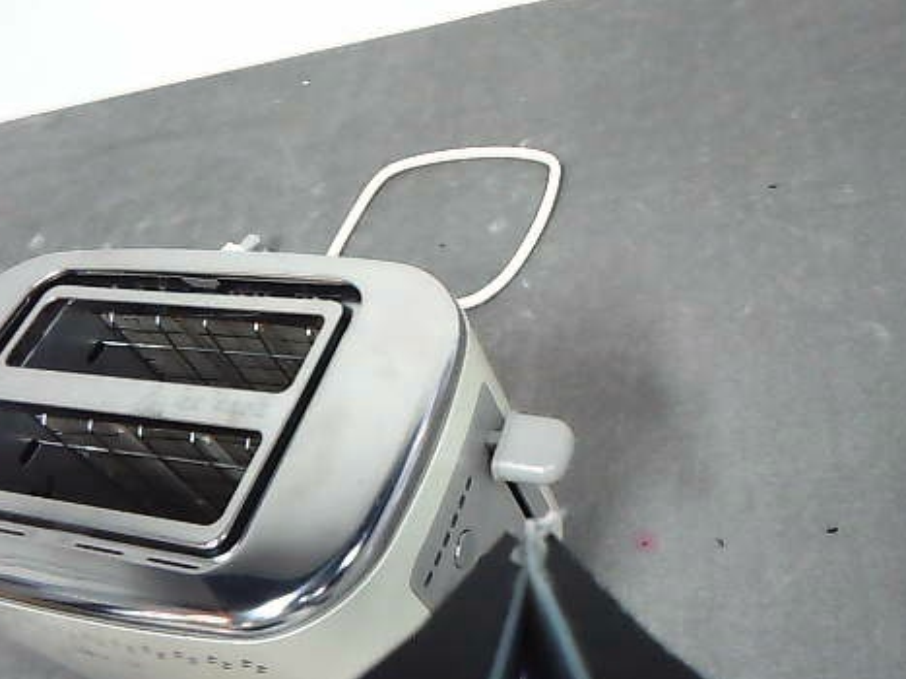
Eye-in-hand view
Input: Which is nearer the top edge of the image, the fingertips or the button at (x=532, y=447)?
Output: the button at (x=532, y=447)
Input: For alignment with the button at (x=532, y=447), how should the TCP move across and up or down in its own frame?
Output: left by 0.3 centimetres, down by 6.8 centimetres
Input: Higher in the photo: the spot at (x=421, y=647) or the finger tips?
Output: the finger tips
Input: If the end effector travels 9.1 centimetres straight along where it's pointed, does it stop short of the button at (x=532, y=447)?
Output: yes
